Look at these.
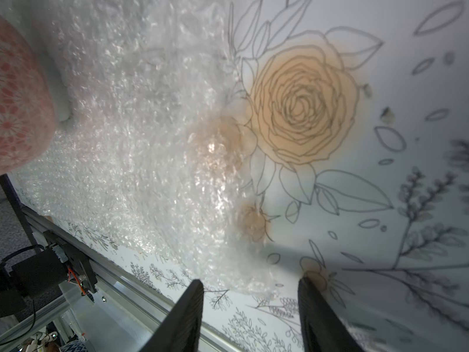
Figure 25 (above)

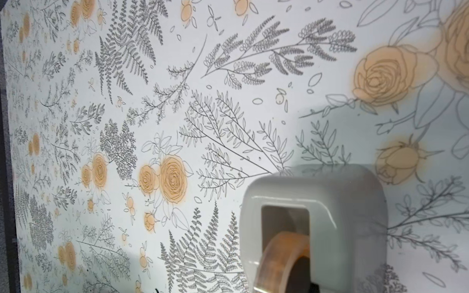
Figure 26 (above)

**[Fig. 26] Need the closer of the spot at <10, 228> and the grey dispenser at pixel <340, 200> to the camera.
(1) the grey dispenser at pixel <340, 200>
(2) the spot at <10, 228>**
1

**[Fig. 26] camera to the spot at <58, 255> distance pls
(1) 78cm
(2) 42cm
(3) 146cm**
2

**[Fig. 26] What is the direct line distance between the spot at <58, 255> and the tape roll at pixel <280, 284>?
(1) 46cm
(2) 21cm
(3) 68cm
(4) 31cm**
1

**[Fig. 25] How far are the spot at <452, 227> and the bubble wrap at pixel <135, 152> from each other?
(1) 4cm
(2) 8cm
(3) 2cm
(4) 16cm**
4

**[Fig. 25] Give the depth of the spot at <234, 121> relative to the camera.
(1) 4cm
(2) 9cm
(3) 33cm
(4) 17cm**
2

